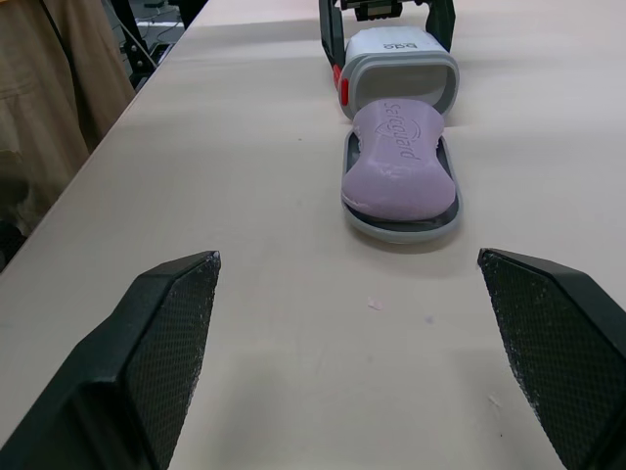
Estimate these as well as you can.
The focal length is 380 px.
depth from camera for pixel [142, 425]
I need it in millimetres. Roughly 60 mm.
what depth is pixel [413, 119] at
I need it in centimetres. That's 19.7 cm.
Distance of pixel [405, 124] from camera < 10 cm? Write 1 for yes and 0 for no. 0
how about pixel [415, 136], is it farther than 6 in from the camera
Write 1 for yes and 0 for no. 1
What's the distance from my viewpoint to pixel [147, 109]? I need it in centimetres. I'd estimate 29.1 cm.
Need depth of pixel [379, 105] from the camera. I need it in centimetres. Around 20.7 cm.
